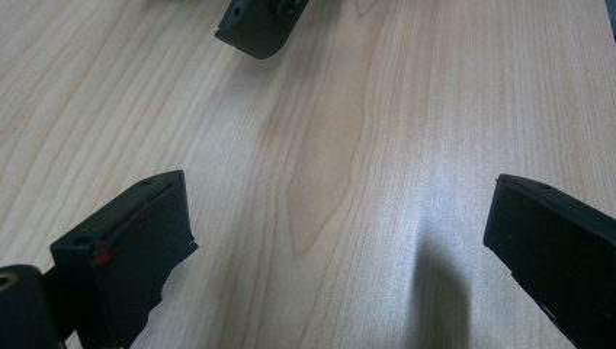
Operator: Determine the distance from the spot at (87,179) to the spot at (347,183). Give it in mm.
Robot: 102 mm
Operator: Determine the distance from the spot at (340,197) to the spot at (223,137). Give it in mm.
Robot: 55 mm
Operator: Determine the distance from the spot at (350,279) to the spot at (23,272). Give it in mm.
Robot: 85 mm
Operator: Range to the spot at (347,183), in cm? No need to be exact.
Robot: 12 cm
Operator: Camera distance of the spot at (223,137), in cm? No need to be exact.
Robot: 13 cm
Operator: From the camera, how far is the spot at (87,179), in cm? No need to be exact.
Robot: 12 cm
